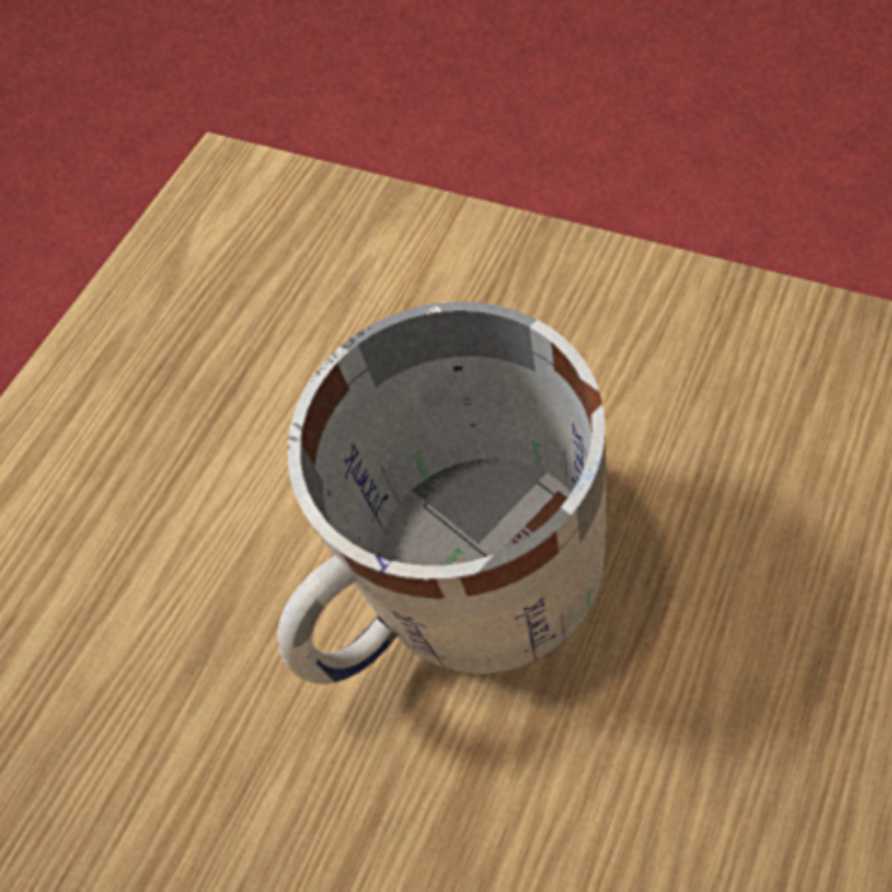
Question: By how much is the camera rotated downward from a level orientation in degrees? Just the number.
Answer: 59

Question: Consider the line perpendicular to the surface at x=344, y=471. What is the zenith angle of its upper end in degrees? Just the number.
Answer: 89

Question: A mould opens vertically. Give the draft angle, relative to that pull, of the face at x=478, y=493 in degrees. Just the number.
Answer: 90

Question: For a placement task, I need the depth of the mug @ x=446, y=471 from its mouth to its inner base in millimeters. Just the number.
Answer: 93

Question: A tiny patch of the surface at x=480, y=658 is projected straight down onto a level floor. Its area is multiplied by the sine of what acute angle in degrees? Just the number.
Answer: 2

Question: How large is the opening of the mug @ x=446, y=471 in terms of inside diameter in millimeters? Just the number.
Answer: 86

